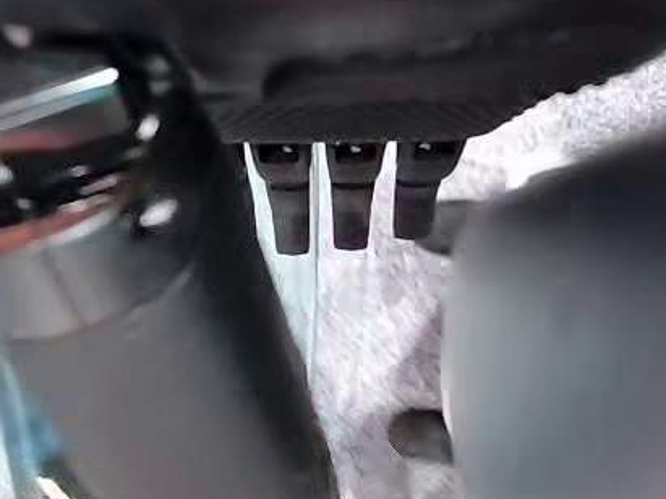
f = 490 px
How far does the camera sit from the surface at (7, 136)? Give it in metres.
It's roughly 0.050 m from the lens.
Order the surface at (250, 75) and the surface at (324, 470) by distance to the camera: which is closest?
The surface at (250, 75), it seems.
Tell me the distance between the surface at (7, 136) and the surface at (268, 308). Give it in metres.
About 0.037 m.
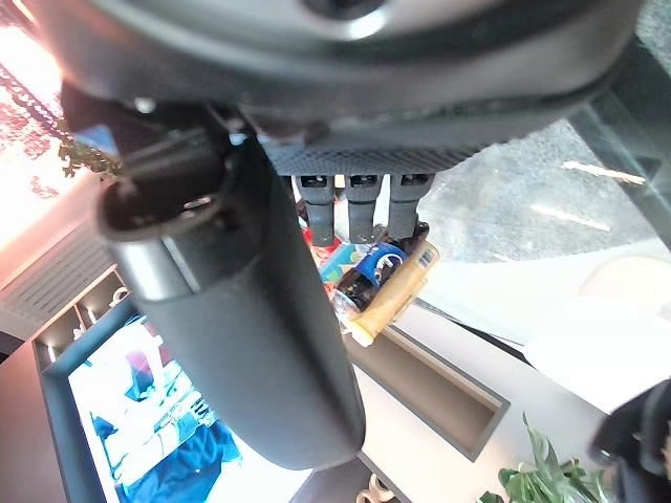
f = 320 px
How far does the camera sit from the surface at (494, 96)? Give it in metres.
It's roughly 0.048 m from the lens.
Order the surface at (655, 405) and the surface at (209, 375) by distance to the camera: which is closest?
The surface at (209, 375), it seems.
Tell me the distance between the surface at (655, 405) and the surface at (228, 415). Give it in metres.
About 0.236 m.
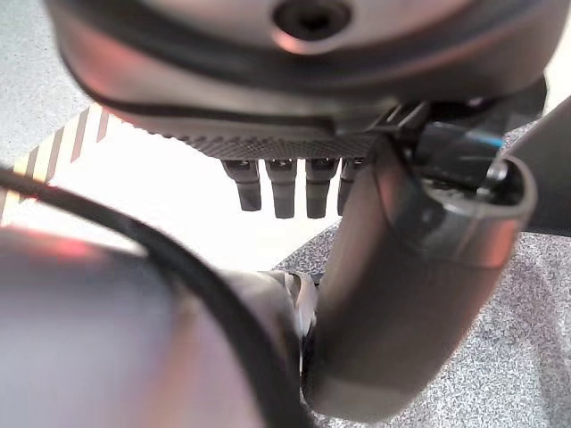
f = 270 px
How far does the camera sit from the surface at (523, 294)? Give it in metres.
It's roughly 0.486 m from the lens.
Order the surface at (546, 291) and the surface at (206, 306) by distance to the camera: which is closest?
The surface at (206, 306), it seems.
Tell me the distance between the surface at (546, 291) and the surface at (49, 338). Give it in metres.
About 0.673 m.
